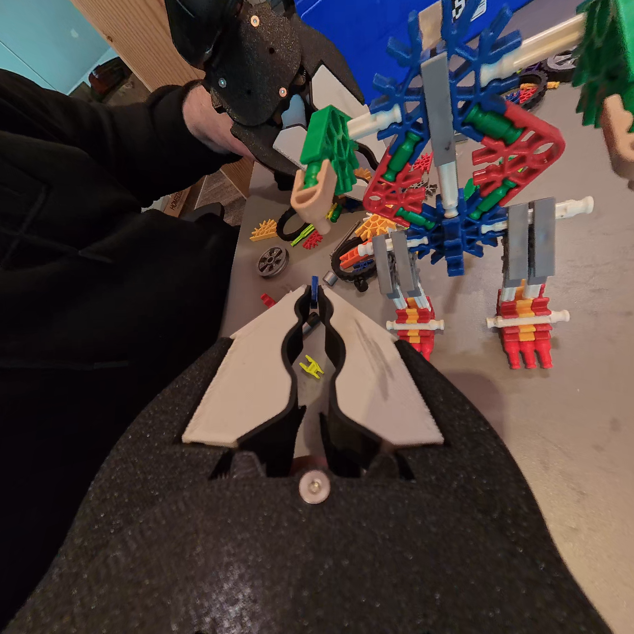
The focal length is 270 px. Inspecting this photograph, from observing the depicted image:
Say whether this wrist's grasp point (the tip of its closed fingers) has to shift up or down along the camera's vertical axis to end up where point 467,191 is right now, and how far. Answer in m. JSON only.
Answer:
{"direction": "up", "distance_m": 0.042}

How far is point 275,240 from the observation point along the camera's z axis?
293 mm

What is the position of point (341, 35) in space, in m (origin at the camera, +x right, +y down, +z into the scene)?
(0.024, -0.269, 0.255)

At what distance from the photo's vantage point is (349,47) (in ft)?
0.86

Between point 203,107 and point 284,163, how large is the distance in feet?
0.38

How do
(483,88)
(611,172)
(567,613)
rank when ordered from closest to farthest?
(567,613) < (483,88) < (611,172)

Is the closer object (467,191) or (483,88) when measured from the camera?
(483,88)

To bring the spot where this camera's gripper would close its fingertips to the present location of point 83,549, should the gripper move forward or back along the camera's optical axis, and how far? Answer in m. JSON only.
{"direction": "back", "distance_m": 0.106}

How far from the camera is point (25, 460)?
15.3 cm

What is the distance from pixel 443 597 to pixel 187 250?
0.30 meters

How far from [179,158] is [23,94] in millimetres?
130

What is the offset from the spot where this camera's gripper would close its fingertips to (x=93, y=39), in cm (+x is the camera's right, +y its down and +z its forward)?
(-176.2, -217.7, 194.8)

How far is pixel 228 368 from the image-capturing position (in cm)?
8.3

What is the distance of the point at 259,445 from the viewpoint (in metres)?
0.07

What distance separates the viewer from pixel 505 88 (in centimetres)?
7.1

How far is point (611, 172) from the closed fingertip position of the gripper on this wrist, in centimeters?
18.8

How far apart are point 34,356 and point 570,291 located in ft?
1.04

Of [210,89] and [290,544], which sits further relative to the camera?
[210,89]

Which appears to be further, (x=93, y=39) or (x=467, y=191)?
(x=93, y=39)

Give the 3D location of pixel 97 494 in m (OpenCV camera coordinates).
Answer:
(-0.044, 0.036, 0.054)

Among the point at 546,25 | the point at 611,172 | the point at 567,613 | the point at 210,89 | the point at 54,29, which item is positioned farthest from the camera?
the point at 54,29

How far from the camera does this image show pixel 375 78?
76 mm

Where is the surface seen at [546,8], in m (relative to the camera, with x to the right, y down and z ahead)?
(0.208, -0.280, 0.241)

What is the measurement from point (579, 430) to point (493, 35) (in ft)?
0.49

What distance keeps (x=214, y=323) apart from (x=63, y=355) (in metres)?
0.12

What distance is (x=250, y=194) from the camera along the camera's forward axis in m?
0.37

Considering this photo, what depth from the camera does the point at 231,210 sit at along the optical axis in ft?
6.33
